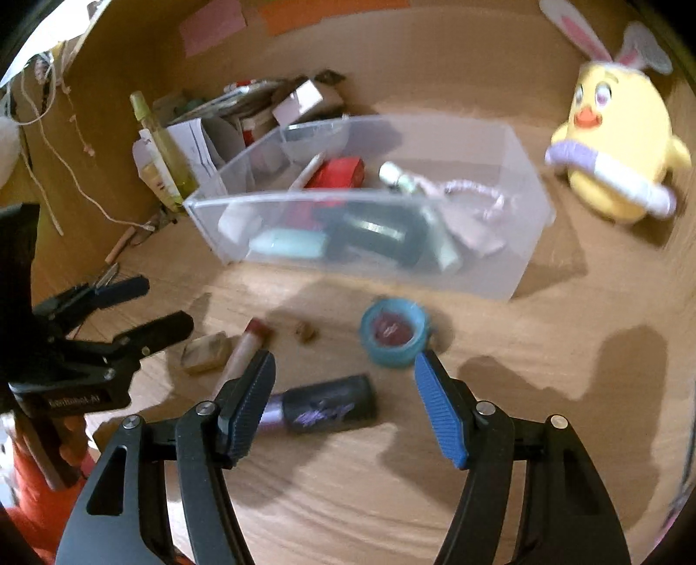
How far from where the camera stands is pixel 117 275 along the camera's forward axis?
30.8cm

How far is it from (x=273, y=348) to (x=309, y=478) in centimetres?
8.9

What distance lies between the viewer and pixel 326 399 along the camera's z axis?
4.67 inches

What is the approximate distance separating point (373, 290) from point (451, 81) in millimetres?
296

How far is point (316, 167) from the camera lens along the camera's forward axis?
262 millimetres

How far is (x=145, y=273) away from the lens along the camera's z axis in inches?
11.17

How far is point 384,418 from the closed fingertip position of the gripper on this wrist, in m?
0.04

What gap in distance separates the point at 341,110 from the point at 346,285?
11.14 inches

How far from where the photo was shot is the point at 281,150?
28.5 centimetres

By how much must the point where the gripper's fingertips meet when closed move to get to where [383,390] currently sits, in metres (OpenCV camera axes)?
(0.022, 0.021, 0.012)

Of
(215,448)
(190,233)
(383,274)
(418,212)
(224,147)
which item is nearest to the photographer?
(215,448)

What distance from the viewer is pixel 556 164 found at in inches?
7.54

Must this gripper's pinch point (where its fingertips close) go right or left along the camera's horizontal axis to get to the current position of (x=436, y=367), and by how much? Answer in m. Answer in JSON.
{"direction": "right", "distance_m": 0.035}

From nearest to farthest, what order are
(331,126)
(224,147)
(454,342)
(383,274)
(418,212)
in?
(418,212) → (454,342) → (383,274) → (331,126) → (224,147)

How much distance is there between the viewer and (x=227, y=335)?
0.622ft

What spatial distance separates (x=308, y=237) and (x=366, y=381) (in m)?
0.10

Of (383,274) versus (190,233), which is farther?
(190,233)

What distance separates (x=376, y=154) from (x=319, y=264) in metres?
0.15

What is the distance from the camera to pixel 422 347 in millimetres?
140

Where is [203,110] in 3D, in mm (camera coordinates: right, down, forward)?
(-189, -242, 267)

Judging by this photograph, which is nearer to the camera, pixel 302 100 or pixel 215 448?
pixel 215 448

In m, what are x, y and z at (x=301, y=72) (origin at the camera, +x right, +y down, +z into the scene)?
(-0.061, -0.318, 0.297)

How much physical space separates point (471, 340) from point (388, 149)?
0.21m

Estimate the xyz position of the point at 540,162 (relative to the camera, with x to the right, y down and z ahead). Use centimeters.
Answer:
(27.0, -17.2, 26.3)

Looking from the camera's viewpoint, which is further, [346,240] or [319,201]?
[346,240]

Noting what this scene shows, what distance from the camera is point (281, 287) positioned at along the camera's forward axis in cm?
21.0

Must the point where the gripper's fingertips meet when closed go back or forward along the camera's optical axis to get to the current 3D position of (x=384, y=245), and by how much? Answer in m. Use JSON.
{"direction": "forward", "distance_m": 0.032}
